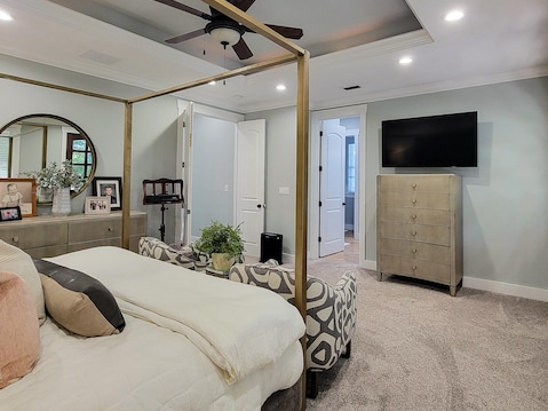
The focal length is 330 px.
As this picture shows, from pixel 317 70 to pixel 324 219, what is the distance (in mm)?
2496

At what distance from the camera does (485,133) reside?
371cm

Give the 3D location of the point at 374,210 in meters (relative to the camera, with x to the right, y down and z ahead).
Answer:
(1.40, 0.05, 4.58)

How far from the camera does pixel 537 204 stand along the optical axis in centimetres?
349

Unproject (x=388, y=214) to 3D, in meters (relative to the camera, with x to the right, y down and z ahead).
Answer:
(1.40, 0.10, 4.03)

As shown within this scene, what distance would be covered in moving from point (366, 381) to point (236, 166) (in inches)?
160

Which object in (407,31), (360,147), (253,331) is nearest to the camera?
(253,331)

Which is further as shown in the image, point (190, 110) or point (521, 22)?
point (190, 110)

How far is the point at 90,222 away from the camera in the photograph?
339cm

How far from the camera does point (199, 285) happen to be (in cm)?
175

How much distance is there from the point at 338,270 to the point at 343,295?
2.53m

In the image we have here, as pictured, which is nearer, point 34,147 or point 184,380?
point 184,380

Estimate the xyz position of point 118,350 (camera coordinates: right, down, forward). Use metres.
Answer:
(-0.52, 0.48, 1.18)

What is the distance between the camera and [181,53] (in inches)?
131

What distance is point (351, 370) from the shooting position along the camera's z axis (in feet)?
7.45

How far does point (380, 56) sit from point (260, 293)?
2659 millimetres

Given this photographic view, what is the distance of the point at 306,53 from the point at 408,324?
7.96 ft

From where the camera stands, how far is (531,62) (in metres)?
3.20

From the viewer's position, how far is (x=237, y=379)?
1.23 meters

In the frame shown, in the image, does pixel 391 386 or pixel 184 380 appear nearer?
pixel 184 380

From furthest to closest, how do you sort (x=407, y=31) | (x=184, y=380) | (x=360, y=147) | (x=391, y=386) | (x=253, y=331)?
(x=360, y=147), (x=407, y=31), (x=391, y=386), (x=253, y=331), (x=184, y=380)

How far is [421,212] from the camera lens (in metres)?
3.77

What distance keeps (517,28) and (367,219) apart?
275 cm
